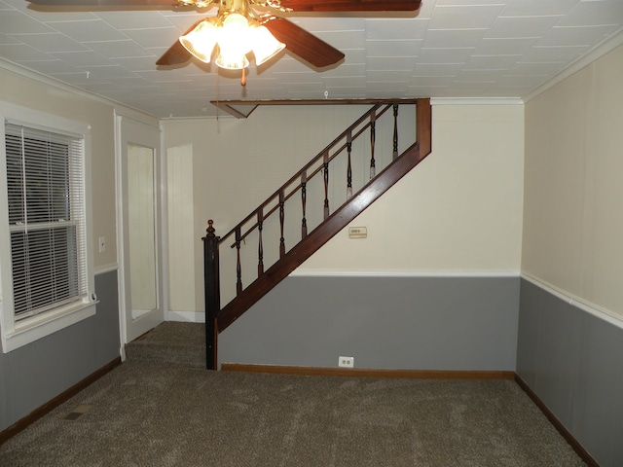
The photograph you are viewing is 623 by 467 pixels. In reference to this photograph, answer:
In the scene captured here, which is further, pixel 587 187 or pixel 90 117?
pixel 90 117

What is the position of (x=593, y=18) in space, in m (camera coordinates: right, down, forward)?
(1.34, -1.02, 2.11)

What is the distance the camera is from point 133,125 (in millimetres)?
4262

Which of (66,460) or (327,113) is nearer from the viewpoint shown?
(66,460)

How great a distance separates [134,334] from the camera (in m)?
4.35

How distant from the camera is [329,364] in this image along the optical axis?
13.0ft

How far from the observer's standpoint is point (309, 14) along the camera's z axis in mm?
2059

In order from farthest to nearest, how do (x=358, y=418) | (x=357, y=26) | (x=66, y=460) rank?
(x=358, y=418)
(x=66, y=460)
(x=357, y=26)

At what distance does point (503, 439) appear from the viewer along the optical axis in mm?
2891

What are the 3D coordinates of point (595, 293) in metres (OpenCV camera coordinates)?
(1.68, 0.36, 2.63)

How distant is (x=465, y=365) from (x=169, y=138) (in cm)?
375

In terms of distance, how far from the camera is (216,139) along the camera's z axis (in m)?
4.75

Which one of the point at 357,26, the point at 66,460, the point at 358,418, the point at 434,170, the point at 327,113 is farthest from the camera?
the point at 327,113

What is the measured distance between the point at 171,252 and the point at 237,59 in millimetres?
3601

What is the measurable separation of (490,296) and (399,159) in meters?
1.42

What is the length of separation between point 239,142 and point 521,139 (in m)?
2.71

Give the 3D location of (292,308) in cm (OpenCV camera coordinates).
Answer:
(-17, 67, 396)

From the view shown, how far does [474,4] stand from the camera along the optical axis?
1.97 meters

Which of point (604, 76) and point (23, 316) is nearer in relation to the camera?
point (604, 76)

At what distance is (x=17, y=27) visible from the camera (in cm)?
221

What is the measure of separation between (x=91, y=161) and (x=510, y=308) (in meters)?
3.73

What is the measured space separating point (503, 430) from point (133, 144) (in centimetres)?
398

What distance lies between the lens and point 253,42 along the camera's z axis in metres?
1.62
